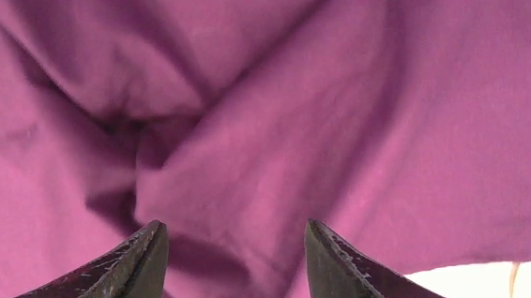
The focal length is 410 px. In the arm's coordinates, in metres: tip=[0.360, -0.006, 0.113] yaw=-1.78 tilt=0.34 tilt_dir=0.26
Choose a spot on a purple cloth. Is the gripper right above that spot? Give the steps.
Purple cloth: at (233, 89)
Spot straight below the gripper: (264, 118)
Error right in the image ≈ -0.017 m
Error up in the image ≈ 0.016 m
Image right, in the arm's axes = (cos(yaw), sin(yaw)) = (cos(-1.78), sin(-1.78)) = (-0.208, -0.978)
Image up, in the arm's axes = (-sin(yaw), cos(yaw)) = (0.978, -0.208)
Move = error right × image right + error up × image up = -0.017 × (-0.208, -0.978) + 0.016 × (0.978, -0.208) = (0.019, 0.013) m
Goal = tip + move = (0.360, -0.006) + (0.019, 0.013) = (0.379, 0.007) m
Distance to move = √(0.019² + 0.013²) = 0.023 m
Lined up (within 0.02 m)? 0.023 ≥ 0.02, so no
